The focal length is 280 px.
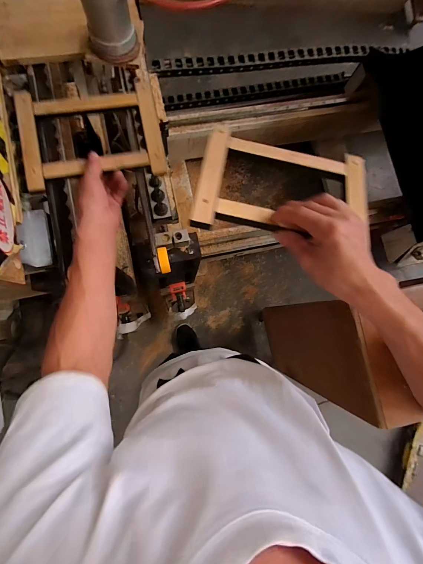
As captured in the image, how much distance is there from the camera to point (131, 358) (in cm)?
142.7

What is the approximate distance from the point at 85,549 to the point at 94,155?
0.508 meters

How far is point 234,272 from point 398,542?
143.2 cm

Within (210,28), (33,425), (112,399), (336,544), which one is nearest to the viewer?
(336,544)

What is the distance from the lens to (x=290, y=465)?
0.221 metres

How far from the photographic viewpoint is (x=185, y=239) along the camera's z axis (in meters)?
0.557

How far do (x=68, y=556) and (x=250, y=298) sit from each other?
1433 mm

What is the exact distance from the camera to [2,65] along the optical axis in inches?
20.16

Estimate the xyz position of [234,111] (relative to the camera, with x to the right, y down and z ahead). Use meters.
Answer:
(0.112, -0.836, 1.359)

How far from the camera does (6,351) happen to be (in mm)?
1449

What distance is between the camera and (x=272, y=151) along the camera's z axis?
42.1cm

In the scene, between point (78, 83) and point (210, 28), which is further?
point (210, 28)

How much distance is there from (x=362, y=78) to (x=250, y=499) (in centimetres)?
211.6

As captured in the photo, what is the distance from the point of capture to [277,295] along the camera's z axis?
1.640 metres

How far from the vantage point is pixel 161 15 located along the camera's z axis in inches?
60.20

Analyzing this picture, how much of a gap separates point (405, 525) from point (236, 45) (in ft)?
7.165

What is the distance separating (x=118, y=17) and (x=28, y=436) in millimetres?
589

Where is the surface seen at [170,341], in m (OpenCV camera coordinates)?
(-0.222, 0.320, 1.488)

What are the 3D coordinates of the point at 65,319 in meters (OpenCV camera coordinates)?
(-0.200, 0.051, 0.381)

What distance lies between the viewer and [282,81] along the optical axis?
1632 millimetres

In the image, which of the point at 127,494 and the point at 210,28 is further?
the point at 210,28

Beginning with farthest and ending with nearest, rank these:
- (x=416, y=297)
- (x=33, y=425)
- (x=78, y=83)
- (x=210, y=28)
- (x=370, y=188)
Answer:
1. (x=370, y=188)
2. (x=210, y=28)
3. (x=78, y=83)
4. (x=416, y=297)
5. (x=33, y=425)

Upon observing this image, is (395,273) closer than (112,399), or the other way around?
(112,399)
